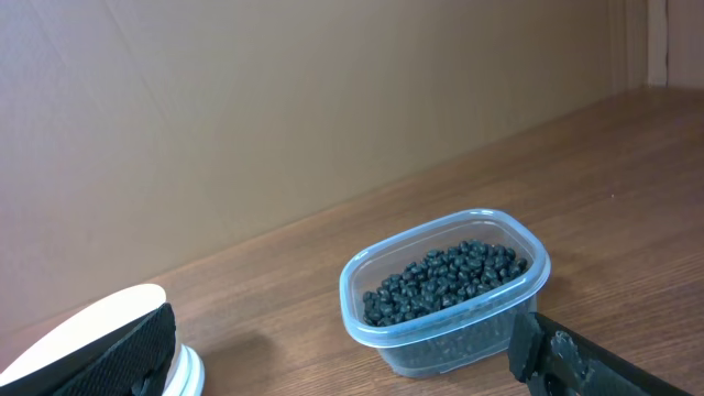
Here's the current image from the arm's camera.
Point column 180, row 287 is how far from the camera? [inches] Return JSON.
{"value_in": 23.0}
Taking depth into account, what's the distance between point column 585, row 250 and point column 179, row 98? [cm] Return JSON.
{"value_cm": 56.6}
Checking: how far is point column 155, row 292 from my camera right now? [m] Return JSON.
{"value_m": 0.371}
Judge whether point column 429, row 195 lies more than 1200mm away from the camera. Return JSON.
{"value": false}
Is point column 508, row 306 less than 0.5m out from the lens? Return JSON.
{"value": true}
